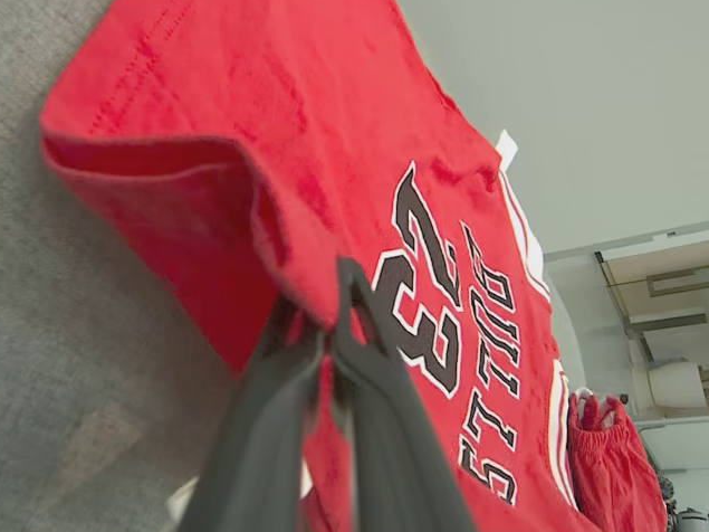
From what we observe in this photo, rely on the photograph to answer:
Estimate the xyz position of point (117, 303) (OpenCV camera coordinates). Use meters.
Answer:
(-0.059, 0.009, 0.131)

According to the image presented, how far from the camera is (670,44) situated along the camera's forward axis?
680mm

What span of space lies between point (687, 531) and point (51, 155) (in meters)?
3.281

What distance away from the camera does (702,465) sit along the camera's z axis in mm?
3315

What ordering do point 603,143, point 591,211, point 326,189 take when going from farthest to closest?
1. point 591,211
2. point 603,143
3. point 326,189

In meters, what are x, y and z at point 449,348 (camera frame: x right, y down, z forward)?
(0.046, 0.040, 0.270)

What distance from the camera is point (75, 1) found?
0.130 meters

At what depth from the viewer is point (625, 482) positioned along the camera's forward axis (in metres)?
0.474

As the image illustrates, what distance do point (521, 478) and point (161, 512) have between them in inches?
9.61

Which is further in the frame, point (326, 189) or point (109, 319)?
point (326, 189)

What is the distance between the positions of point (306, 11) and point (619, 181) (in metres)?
0.770

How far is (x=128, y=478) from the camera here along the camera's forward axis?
5.17 inches

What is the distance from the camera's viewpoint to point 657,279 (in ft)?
12.287

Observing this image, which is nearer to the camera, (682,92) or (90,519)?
(90,519)

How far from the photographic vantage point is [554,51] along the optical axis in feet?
2.325

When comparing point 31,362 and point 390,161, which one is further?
point 390,161

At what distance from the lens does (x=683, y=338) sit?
405.3cm

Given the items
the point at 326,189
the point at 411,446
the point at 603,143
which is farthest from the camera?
the point at 603,143

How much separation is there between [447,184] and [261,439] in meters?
0.276

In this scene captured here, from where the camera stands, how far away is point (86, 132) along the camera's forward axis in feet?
0.405

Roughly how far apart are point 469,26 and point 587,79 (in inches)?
7.01

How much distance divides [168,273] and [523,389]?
27.1 centimetres

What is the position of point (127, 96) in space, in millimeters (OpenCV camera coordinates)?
(-59, -44, 137)
